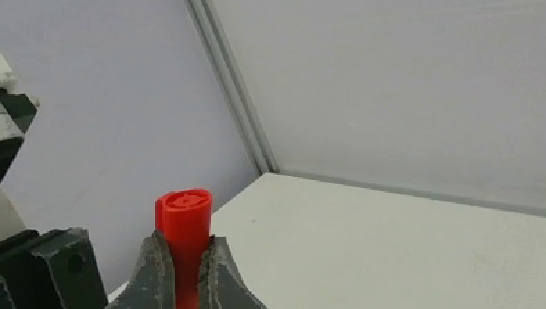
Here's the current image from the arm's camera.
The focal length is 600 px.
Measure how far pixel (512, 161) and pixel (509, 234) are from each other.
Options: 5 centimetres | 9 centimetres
9 centimetres
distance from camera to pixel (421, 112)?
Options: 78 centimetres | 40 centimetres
78 centimetres
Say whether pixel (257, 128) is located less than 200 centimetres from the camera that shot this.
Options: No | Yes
Yes
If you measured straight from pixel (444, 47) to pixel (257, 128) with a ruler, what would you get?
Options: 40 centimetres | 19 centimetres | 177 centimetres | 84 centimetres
40 centimetres
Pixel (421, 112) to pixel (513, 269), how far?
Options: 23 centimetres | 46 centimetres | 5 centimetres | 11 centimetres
23 centimetres
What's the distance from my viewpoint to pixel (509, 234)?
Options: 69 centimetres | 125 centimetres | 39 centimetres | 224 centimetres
69 centimetres
